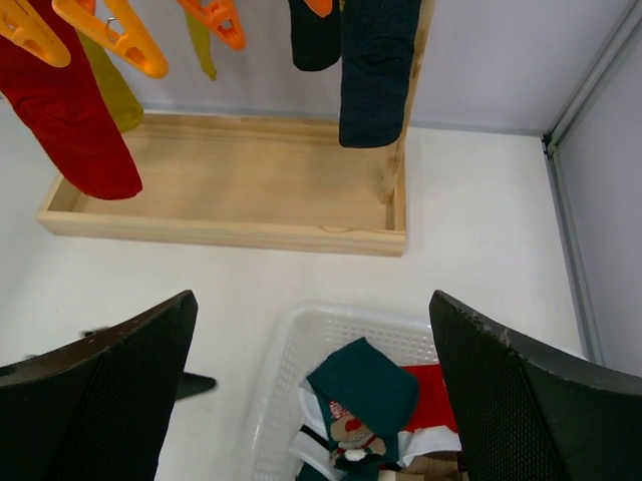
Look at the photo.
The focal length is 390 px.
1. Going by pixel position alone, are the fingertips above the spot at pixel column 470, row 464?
Yep
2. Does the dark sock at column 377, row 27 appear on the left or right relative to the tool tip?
Right
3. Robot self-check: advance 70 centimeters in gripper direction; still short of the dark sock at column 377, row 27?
Nope
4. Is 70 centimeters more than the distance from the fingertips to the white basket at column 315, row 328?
Yep
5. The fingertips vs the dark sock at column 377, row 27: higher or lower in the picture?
Lower
